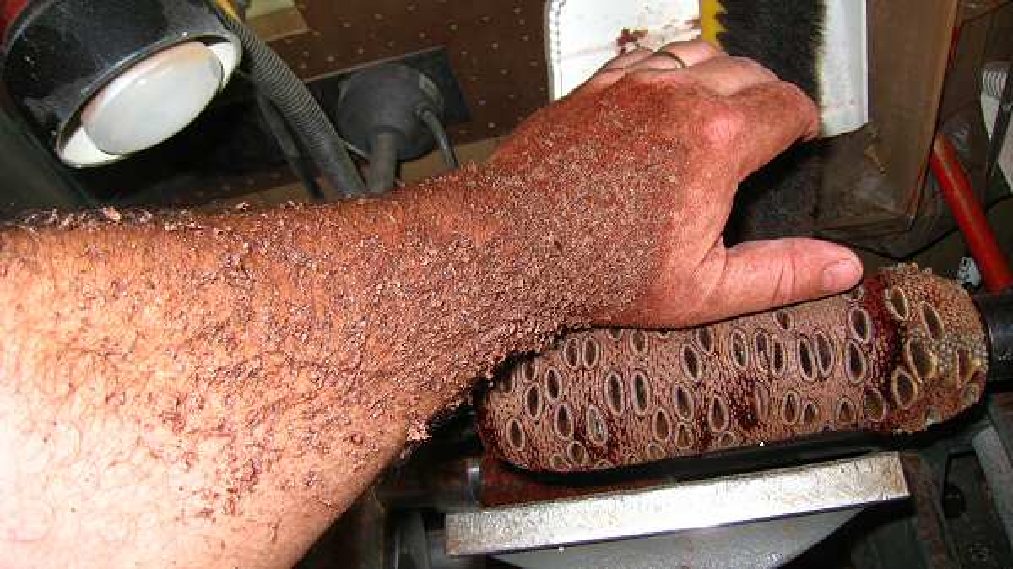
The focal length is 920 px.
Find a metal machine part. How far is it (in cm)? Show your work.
Position in the image: (679, 507)
Edge pixels: (449, 537), (902, 476)
Size in the image = √((902 - 449)² + (537 - 476)²) = 457 px
Real size ≈ 21.3 cm
Distance = focal length × real size / size in the image = 920 × 21.3 / 457 = 42.9 cm
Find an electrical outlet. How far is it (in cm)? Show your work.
Position in the image: (416, 61)
Edge pixels: (309, 81), (460, 85)
Size in the image = √((460 - 309)² + (85 - 81)²) = 151 px
Real size ≈ 11.2 cm
Distance = focal length × real size / size in the image = 920 × 11.2 / 151 = 68.2 cm
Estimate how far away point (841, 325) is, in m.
0.410
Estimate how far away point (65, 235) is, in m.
0.287
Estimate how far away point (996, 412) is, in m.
0.464
